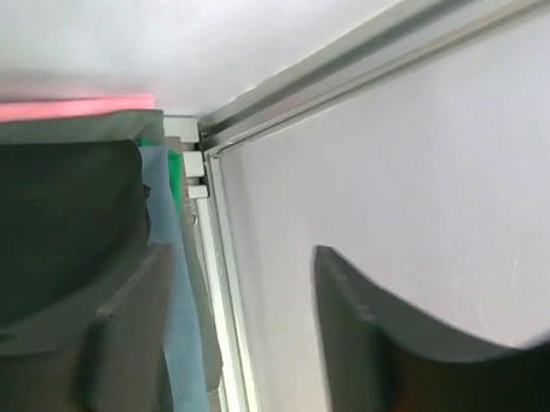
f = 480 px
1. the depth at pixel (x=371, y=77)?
Looks like 0.295 m.
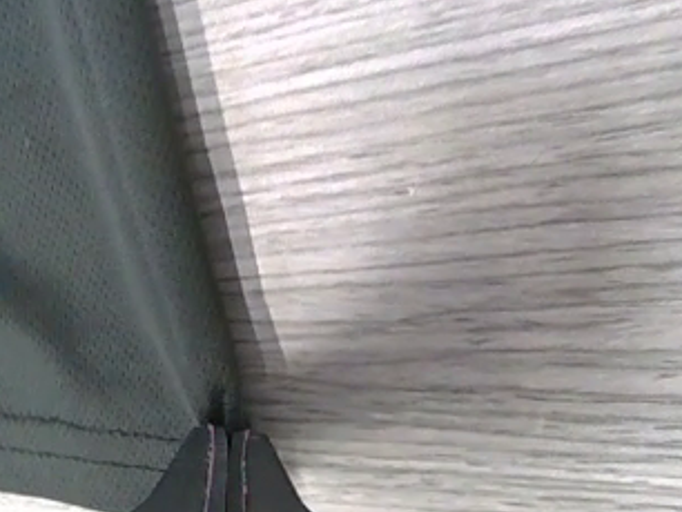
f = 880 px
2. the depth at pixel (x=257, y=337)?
Looks like 0.146 m.
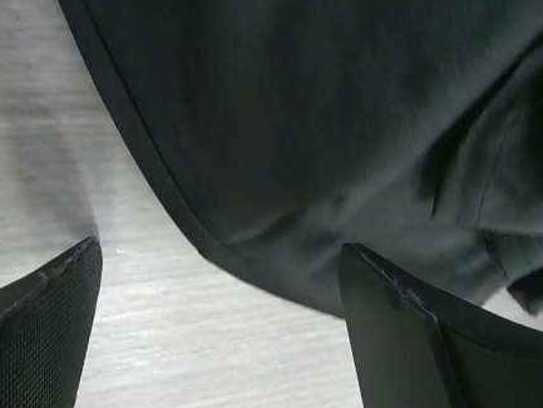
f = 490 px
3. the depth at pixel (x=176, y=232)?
Looks like 0.158 m.
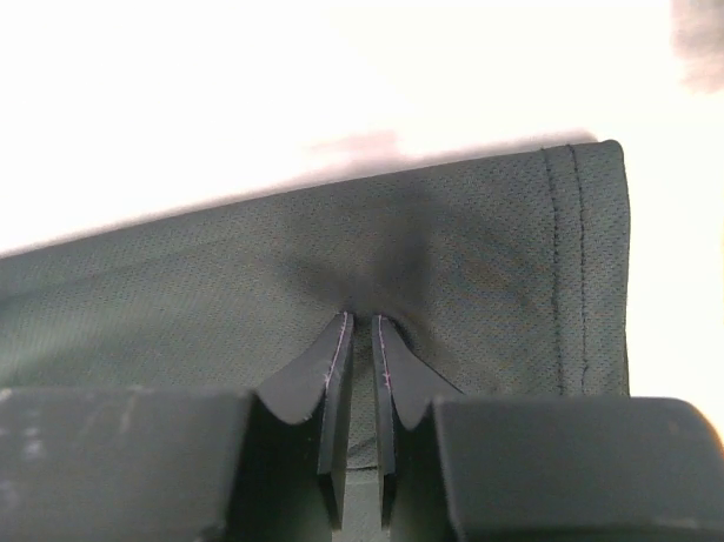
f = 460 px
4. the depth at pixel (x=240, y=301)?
Looks like 0.149 m.
